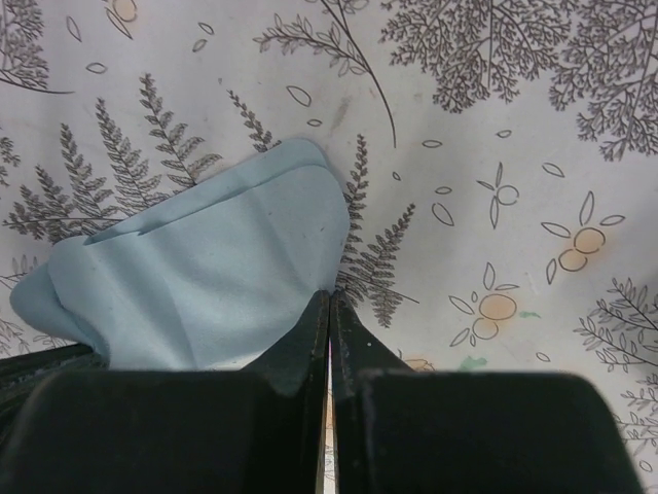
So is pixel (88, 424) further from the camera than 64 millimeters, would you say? no
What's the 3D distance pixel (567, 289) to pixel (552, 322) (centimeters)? As the crow flies, pixel (567, 289) to pixel (552, 322) is 1.4 centimeters.
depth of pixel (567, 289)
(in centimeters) In this image, the depth of pixel (567, 289) is roughly 13.9 centimeters.
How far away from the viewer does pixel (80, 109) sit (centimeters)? The depth of pixel (80, 109) is 13.6 centimeters.
